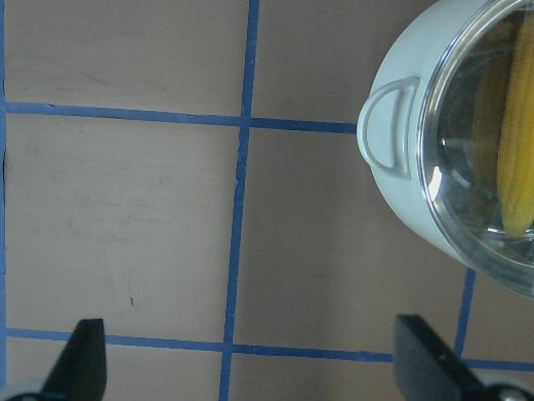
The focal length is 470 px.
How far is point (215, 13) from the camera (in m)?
0.444
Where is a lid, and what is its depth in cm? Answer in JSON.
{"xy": [476, 124], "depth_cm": 42.4}
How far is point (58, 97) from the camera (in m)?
0.460
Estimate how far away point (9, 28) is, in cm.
45.0
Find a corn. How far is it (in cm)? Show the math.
Position in the image: (517, 137)
Edge pixels: (515, 41), (515, 237)
Size in pixels = 237 − 41 = 196 px
Actual size ≈ 16.1 cm
Distance = focal length × actual size ÷ size in pixels = 470 × 16.1 ÷ 196 = 38.6 cm
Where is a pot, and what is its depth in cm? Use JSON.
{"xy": [433, 93], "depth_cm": 31.8}
